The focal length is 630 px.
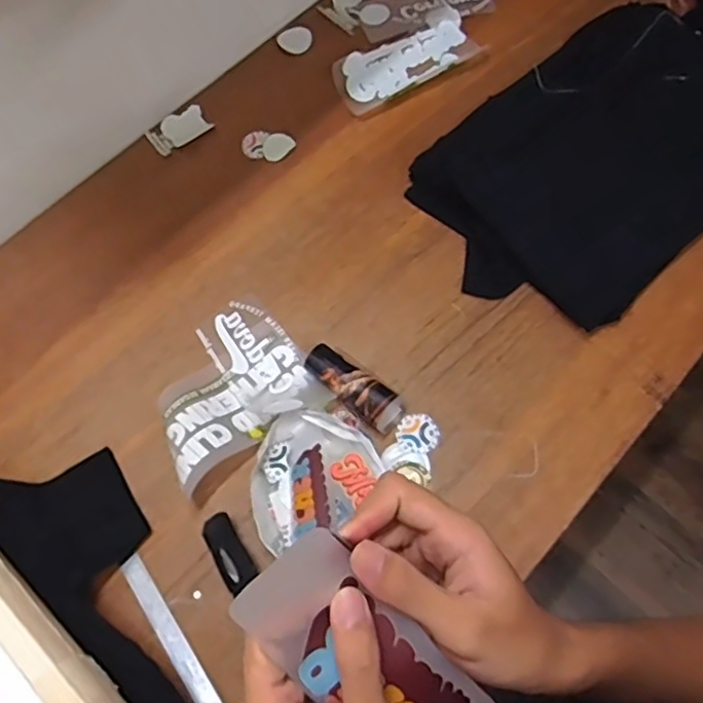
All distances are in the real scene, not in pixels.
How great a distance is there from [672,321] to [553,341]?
0.168 m

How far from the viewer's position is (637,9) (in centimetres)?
102.5

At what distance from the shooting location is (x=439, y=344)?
34.79 inches

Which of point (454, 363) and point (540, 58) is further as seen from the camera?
point (540, 58)

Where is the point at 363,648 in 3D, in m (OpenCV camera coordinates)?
(0.005, 0.129, 0.274)

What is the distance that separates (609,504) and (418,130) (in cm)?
103.2

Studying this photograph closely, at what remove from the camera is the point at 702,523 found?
5.013ft

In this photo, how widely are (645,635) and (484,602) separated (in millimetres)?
129

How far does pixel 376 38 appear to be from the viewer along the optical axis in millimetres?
1132

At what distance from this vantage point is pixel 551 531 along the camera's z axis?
2.557 feet

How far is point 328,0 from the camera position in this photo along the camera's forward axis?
1.168 metres

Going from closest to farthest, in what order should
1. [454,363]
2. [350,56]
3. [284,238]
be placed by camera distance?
[454,363] < [284,238] < [350,56]

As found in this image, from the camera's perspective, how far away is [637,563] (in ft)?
4.844

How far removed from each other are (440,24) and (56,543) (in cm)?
102.9

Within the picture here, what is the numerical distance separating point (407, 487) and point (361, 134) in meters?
0.845

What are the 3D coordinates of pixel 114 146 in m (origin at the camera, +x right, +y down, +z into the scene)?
(-0.403, -0.349, 1.071)

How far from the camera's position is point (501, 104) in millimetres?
1018

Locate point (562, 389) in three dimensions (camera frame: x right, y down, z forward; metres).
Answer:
(0.285, 0.051, 0.849)

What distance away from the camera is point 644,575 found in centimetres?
146.6

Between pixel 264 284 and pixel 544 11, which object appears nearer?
pixel 264 284

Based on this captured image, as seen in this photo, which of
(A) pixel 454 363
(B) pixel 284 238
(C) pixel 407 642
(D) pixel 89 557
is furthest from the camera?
(B) pixel 284 238

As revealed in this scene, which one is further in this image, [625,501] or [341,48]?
[625,501]

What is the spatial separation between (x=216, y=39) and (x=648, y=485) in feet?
4.545
